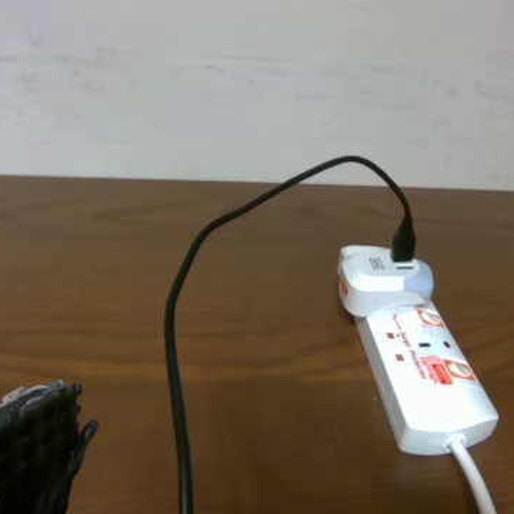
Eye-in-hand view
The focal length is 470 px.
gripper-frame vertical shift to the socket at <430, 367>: Down 122 millimeters.
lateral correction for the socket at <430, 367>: Right.
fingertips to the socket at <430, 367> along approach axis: 174 millimeters.
